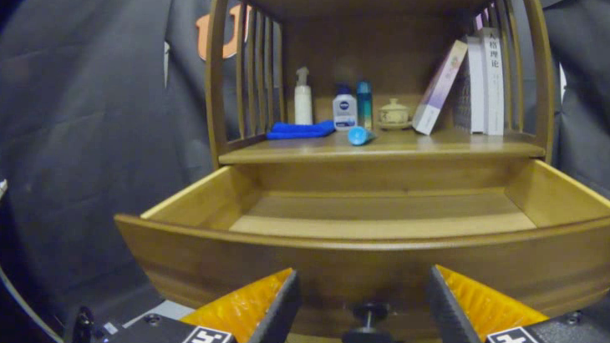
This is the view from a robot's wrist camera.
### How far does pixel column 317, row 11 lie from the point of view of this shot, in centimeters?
57.9 centimeters

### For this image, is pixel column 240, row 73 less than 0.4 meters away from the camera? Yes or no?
No

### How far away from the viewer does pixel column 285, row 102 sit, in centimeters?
73.2 centimeters

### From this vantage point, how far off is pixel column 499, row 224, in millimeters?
320 millimeters

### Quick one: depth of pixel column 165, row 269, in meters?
0.226 meters

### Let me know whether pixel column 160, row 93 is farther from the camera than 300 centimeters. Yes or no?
No

